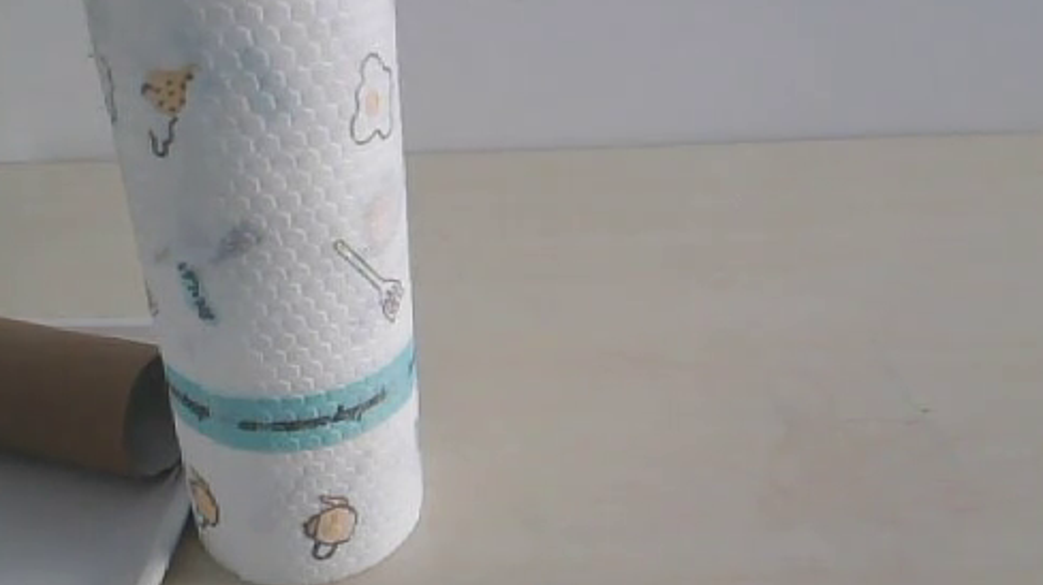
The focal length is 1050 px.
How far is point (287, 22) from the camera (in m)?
0.266
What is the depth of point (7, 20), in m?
0.629
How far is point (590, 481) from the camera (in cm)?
41.5
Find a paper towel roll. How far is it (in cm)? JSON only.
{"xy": [240, 33], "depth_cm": 26.3}
